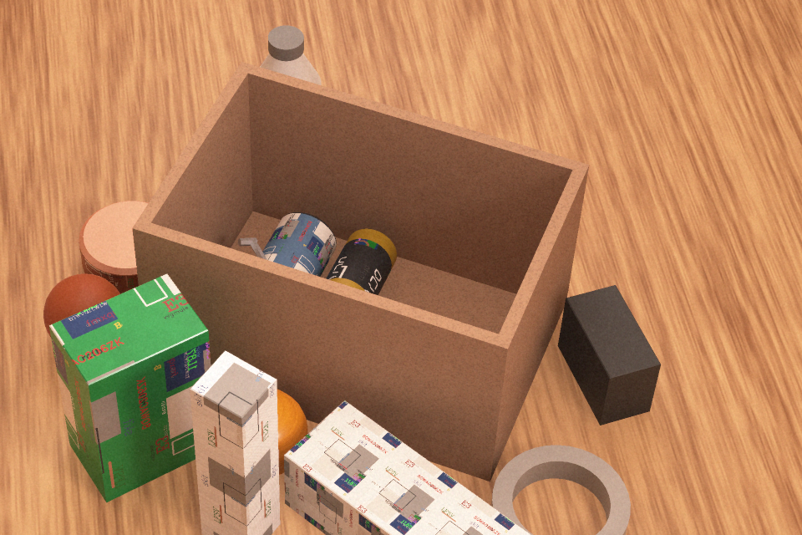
What's the camera depth reading for the hex key near <253, 246>?
Answer: Seen from the camera, the hex key near <253, 246> lies at a depth of 1.51m.
which is nearer, the box near <236, 448> or the surface at <704, 140>
Answer: Between the box near <236, 448> and the surface at <704, 140>, the one more in the foreground is the box near <236, 448>.
Guess how far the surface at <485, 491> is from the lens.
Answer: The surface at <485, 491> is at a depth of 1.43m.
The surface at <78, 389> or the surface at <591, 1>, which one's closer?
Answer: Of the surface at <591, 1> and the surface at <78, 389>, the shallower in depth is the surface at <78, 389>.
Find the depth of the surface at <498, 128>.
Answer: The surface at <498, 128> appears at a camera distance of 1.69m.
Depth estimate for the surface at <710, 373>, please.
Answer: The camera sees the surface at <710, 373> at a depth of 1.51m.
